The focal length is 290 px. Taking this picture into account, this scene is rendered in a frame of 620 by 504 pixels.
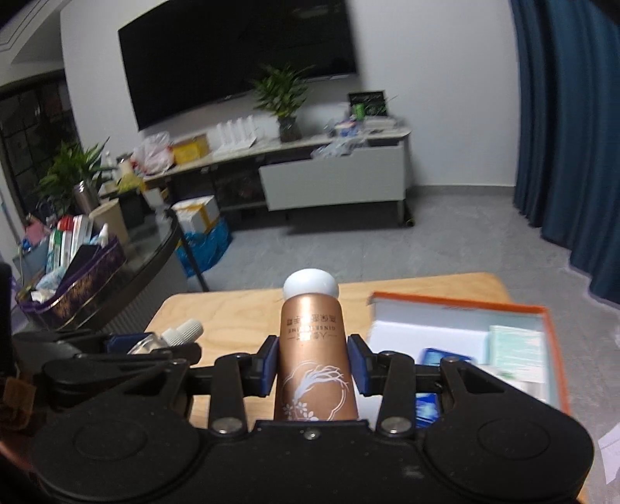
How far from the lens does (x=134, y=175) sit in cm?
132.9

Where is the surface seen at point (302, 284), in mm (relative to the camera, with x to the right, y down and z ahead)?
(-6, 6, 148)

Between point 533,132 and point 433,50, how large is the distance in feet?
2.185

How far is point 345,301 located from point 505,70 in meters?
1.628

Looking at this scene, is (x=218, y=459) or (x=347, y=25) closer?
(x=218, y=459)

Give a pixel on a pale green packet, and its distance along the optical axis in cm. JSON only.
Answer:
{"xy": [515, 344], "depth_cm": 25.6}

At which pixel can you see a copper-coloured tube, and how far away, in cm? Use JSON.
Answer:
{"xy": [314, 356], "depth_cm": 12.2}

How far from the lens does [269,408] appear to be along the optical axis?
0.968 feet

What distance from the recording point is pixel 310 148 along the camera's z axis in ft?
3.934

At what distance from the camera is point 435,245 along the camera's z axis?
1.194 m

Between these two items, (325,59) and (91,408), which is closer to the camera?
(91,408)

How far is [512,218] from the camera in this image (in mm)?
1294

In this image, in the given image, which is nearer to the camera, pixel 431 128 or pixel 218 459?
pixel 218 459

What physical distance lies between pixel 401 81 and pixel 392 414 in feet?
5.359

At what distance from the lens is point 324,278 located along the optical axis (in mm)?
150

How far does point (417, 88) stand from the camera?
4.064 ft

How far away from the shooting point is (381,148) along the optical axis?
3.493 ft

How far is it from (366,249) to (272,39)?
119.8cm

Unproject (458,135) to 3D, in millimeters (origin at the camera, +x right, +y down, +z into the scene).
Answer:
(822, -779, 1350)
